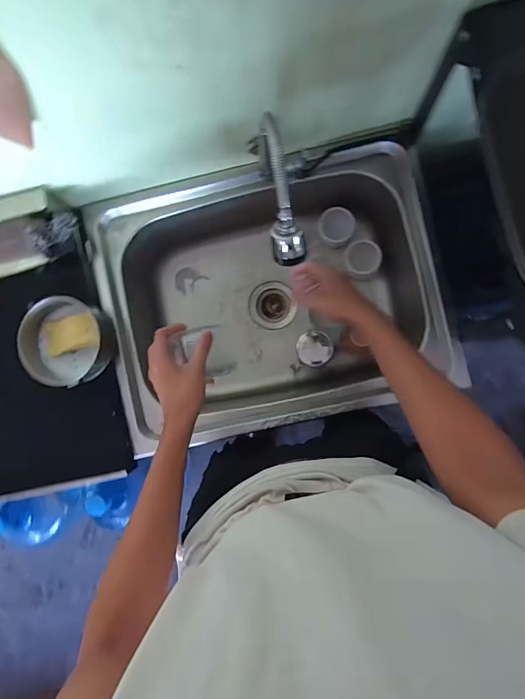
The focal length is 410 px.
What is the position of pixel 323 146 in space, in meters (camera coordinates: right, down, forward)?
(0.107, -0.356, 0.713)

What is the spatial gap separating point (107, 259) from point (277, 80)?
17.16 inches

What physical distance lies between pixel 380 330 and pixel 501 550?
0.948 ft

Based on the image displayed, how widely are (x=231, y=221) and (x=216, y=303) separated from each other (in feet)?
0.631

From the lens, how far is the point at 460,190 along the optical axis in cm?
75.1

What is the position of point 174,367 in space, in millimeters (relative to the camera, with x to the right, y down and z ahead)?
(-118, 24, 551)

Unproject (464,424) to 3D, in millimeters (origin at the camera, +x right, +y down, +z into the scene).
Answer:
(194, 72, 391)

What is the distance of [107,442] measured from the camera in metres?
0.763

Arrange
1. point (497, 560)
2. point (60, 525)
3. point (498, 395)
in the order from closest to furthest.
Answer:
1. point (497, 560)
2. point (60, 525)
3. point (498, 395)

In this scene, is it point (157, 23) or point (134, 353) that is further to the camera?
point (134, 353)

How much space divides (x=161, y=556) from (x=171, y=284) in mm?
623

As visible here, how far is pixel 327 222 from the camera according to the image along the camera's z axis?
2.909ft

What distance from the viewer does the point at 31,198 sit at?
2.203 feet

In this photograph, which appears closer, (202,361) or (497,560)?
(497,560)

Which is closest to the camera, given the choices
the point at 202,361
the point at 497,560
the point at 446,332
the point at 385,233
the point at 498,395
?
the point at 497,560

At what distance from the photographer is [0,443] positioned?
0.762 meters

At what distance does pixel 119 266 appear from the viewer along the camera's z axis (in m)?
0.786

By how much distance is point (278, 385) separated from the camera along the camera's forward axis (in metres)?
0.944

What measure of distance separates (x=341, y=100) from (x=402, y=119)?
16.0 centimetres

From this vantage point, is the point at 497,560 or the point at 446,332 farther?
the point at 446,332

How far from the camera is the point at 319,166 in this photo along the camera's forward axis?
0.756 m

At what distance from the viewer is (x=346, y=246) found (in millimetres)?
895

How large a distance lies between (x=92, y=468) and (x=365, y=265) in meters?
0.680
